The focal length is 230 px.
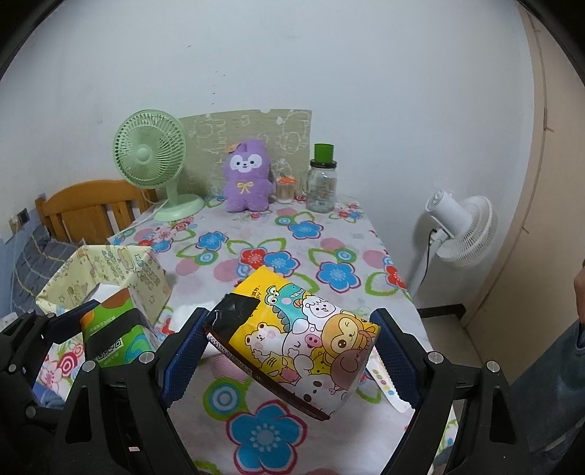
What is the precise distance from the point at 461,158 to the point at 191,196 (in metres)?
0.99

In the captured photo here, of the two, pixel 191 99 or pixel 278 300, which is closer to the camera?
pixel 278 300

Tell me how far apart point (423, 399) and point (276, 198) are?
65.8cm

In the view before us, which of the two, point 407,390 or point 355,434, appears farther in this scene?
point 355,434

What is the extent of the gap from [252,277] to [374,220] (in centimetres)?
75.0

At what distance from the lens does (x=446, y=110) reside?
524mm

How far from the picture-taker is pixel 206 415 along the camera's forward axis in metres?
0.19

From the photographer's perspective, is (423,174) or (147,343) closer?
(147,343)

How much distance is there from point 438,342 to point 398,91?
4.075 ft

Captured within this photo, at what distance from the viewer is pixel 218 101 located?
21.73 inches

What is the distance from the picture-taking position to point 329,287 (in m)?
0.37

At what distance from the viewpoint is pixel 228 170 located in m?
0.59

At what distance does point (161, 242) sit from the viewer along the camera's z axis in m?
0.48

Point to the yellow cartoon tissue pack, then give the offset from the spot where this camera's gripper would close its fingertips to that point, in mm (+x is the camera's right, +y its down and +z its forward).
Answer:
(304, 340), offset (4, 2, -39)

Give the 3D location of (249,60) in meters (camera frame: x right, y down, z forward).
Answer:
(-0.121, -0.559, 0.480)

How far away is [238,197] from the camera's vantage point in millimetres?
588

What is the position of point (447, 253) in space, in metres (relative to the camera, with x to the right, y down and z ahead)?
(0.515, 0.009, 0.613)

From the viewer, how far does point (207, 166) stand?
672 millimetres
